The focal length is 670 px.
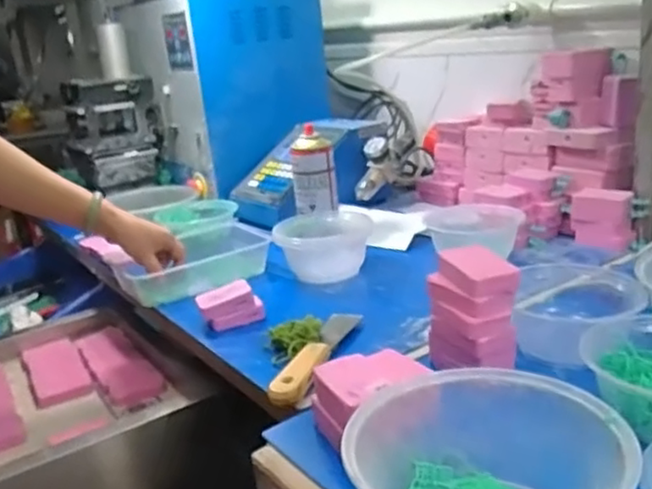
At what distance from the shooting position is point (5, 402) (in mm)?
912

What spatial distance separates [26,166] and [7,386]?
327mm

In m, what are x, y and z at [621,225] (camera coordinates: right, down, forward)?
(0.388, -0.025, 0.877)

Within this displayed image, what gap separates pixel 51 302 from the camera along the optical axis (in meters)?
1.332

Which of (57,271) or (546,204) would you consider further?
(57,271)

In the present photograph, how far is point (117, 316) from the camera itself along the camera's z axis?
1.111 m

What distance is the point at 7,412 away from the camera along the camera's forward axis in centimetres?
89.0

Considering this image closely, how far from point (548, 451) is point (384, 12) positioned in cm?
105.9

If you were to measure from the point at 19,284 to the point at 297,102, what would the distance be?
68.9cm

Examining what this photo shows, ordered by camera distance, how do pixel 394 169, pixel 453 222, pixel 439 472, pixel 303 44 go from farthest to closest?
pixel 303 44, pixel 394 169, pixel 453 222, pixel 439 472

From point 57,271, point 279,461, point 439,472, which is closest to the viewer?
point 439,472

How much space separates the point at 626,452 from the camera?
378mm

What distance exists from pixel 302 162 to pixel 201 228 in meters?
0.201

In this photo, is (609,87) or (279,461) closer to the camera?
(279,461)

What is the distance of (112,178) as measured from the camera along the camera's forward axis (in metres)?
1.275

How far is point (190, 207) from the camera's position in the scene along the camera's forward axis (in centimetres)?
111.4

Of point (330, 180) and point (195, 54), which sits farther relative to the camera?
point (195, 54)

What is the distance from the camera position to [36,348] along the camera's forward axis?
1043mm

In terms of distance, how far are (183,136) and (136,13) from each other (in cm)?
26.8

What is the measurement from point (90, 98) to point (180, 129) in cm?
17.2

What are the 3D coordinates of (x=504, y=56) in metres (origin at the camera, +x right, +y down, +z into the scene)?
(0.301, -0.318, 1.125)

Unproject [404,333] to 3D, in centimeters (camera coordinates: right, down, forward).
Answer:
(8.6, 9.8, 73.3)

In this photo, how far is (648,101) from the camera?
0.850m
